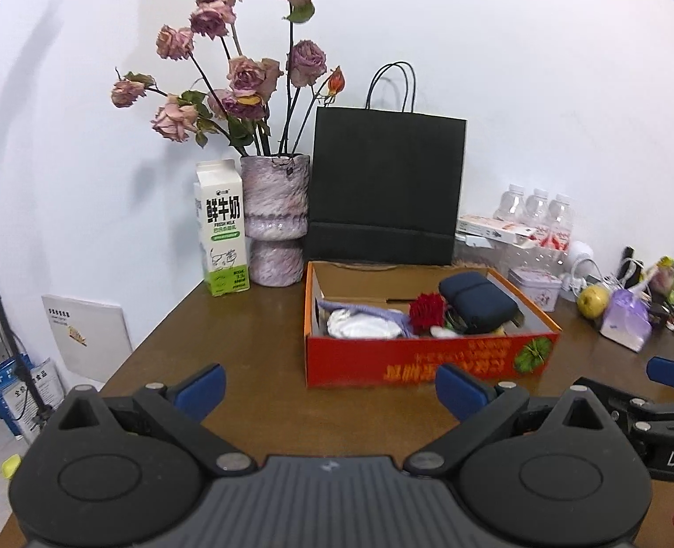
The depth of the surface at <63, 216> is 0.70 metres.
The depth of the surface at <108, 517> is 0.03 metres.
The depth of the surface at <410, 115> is 0.48 metres.
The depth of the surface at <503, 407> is 0.08 metres.
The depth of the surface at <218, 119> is 0.51 metres.
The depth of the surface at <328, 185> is 0.53 metres.
